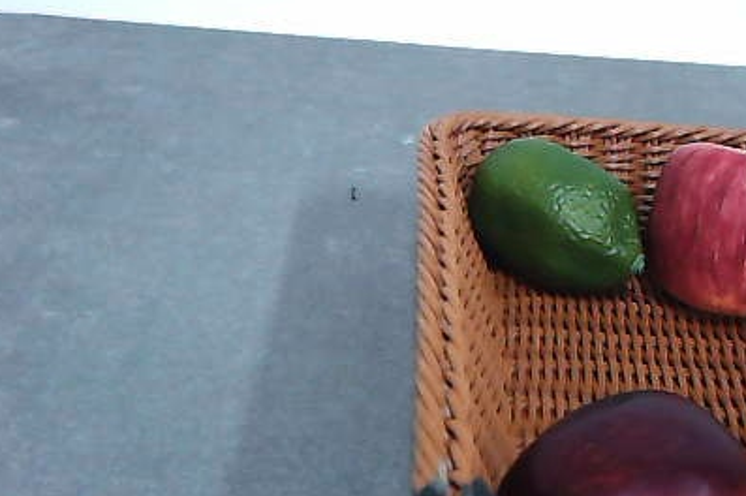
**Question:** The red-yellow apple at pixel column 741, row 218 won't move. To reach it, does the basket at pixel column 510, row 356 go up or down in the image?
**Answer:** up

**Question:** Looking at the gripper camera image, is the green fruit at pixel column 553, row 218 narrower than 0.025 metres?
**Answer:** no

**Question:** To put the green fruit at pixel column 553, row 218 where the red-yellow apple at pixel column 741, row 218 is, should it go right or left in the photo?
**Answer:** right

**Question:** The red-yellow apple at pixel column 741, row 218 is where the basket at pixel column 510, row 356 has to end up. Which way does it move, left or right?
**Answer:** right

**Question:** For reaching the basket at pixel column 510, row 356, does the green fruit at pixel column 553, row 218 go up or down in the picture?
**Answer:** down

